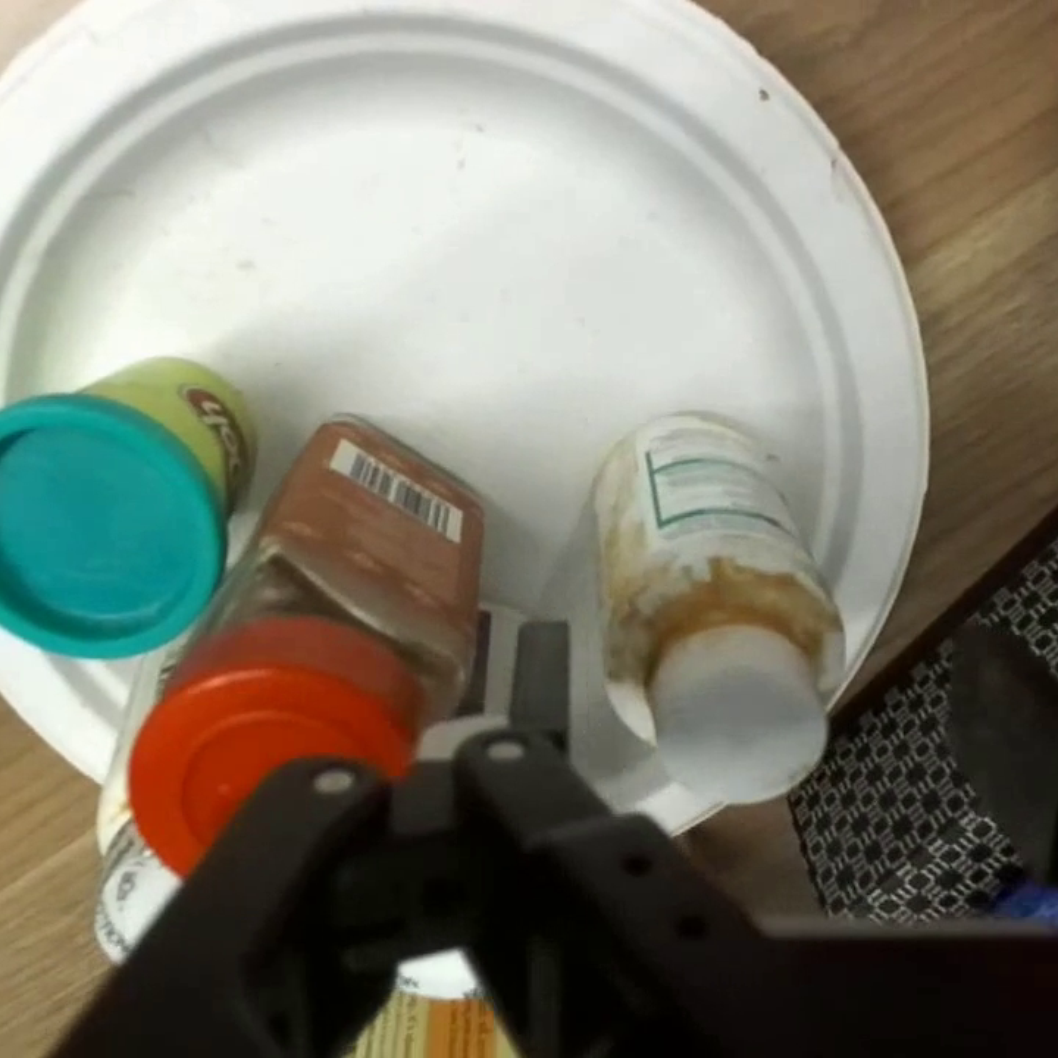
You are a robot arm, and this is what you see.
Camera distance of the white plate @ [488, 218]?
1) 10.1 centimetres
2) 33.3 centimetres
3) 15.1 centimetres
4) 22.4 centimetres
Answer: 4
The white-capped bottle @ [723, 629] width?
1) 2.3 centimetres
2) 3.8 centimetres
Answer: 2
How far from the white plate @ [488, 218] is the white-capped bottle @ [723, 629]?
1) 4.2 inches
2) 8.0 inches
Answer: 1
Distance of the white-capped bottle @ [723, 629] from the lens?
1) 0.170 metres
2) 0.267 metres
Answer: 1
